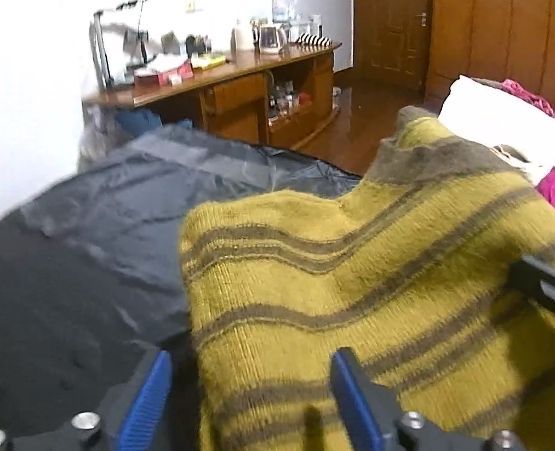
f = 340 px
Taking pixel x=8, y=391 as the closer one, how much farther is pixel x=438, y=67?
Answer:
270.8 centimeters
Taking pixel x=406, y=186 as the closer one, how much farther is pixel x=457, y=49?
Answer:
242.6 centimeters
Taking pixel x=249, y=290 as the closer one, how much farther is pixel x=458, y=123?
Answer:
76.6 centimeters
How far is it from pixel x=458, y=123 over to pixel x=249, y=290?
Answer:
103.0 centimeters
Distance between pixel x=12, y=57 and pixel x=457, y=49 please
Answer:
346.0 centimeters
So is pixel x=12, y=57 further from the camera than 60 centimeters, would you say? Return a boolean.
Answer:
True
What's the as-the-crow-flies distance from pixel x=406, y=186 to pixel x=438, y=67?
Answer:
347.7 centimeters
